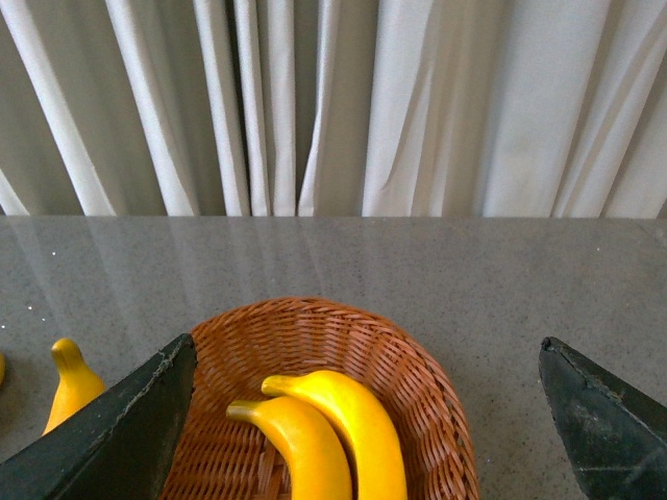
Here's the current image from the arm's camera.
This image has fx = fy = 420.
Comparing how far the surface at [48, 25] and the surface at [639, 471] are from the camera, the nearer is the surface at [639, 471].
The real-world distance between the surface at [639, 471] and the surface at [245, 117] is approximately 570mm.
The estimated depth of the surface at [27, 188] from the camera is 654mm.
Relative to the camera, the surface at [288, 204] sits at a depth of 639mm.
The surface at [71, 267] and the surface at [617, 126] are 740mm apart.
